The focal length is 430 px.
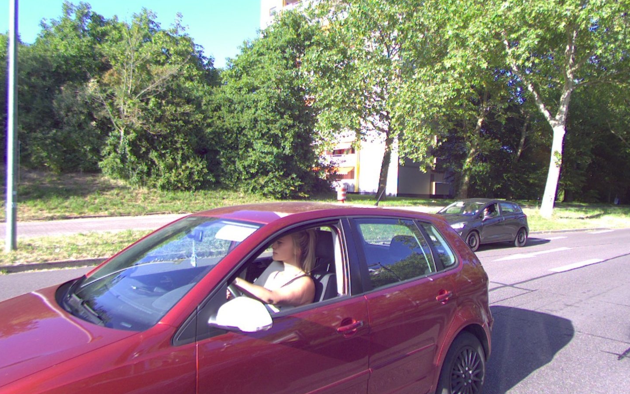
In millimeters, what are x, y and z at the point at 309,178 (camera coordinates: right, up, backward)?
(-363, 989, -24462)

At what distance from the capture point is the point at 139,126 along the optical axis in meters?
19.2

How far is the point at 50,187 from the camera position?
55.4 feet

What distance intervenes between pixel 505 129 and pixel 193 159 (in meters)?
30.7

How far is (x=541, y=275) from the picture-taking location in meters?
8.46

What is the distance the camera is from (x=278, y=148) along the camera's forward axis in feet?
74.6

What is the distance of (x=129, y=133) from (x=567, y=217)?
865 inches

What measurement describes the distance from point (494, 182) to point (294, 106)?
23301 mm

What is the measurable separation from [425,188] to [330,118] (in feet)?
99.7

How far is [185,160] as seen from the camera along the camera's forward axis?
67.9 ft

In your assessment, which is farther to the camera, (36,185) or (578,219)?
(578,219)

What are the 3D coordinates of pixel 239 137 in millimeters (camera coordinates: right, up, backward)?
(-3874, 2931, -21983)

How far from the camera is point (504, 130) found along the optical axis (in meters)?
40.2

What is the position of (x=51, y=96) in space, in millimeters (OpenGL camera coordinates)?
(-12899, 4730, -20744)

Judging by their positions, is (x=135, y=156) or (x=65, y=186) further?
(x=135, y=156)

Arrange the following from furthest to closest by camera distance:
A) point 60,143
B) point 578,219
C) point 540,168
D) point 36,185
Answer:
point 540,168 > point 578,219 > point 60,143 > point 36,185

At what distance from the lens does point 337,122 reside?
21508mm

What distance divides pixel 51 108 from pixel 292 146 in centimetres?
1151

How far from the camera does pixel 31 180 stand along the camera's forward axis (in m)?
17.1

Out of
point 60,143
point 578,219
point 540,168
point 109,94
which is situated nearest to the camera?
point 60,143

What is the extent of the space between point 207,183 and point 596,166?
45.8m

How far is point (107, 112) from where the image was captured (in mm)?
19265

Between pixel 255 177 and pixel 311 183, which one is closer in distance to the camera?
pixel 255 177
